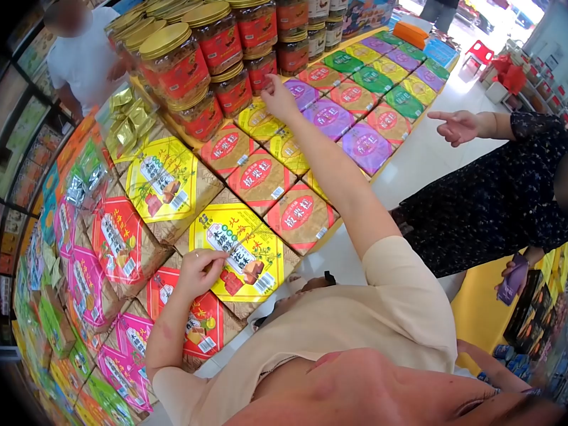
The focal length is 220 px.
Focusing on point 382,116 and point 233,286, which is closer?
point 233,286

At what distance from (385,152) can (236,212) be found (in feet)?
1.108

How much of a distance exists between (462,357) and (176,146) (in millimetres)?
1207

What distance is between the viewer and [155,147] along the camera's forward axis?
0.403m

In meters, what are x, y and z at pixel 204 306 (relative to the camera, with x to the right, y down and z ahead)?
(-0.156, 0.181, 0.378)

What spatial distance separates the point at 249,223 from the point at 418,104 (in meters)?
0.532

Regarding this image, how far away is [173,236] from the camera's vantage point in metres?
0.378

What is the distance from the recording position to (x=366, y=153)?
42.6 centimetres

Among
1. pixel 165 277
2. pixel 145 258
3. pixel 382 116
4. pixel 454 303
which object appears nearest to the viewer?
pixel 145 258

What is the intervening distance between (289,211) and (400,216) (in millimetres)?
838

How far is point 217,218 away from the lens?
16.10 inches

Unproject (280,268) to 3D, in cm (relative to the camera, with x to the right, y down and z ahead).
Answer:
(-0.8, 10.0, 38.4)

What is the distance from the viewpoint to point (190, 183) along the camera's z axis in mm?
378

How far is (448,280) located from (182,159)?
5.859ft

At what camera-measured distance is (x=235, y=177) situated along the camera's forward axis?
0.418m

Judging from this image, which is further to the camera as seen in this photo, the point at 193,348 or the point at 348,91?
the point at 348,91

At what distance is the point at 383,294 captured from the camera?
23.3cm

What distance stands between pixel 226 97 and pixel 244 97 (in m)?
0.050

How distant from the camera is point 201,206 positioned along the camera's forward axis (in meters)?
0.403

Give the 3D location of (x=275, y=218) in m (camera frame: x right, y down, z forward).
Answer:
(-0.015, 0.009, 0.395)

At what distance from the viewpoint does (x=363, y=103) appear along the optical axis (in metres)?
0.461

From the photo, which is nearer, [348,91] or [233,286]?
[233,286]

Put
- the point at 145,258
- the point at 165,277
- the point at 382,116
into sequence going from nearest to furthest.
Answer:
the point at 145,258, the point at 165,277, the point at 382,116
